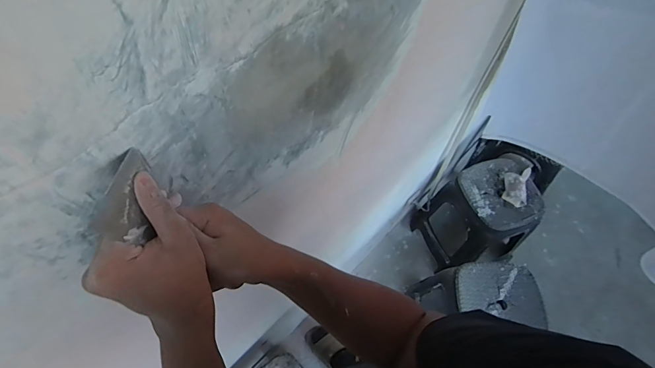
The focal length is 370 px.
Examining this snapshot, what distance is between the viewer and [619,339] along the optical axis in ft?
5.83

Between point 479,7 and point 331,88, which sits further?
point 479,7

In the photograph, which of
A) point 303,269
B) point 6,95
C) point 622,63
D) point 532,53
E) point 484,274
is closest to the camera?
point 6,95

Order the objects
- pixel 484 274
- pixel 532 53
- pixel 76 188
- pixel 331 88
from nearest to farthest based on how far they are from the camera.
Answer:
1. pixel 76 188
2. pixel 331 88
3. pixel 532 53
4. pixel 484 274

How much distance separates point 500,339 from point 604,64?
84.5 cm

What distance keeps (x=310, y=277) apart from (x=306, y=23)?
25.0 cm

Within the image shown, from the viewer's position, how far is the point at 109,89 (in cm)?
24.4

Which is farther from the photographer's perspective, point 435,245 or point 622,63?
point 435,245

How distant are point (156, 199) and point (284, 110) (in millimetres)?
185

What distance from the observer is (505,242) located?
69.44 inches

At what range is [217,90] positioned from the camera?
0.32 metres

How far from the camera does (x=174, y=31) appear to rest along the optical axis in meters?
0.25

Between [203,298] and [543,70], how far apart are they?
976 mm

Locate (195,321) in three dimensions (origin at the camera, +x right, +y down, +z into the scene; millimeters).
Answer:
(-110, 115, 307)

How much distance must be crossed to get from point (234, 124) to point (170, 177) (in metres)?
0.08

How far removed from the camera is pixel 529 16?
2.765ft

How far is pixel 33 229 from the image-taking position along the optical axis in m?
0.27

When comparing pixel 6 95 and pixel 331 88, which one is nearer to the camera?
pixel 6 95

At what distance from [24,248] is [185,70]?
0.18 meters

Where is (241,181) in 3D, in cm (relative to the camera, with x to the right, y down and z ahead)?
(-10.4, -0.3, 44.4)

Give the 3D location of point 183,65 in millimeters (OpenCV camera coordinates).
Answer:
(-108, -89, 276)

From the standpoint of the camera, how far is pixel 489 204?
138.4 cm

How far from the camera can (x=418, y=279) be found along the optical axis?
5.672ft
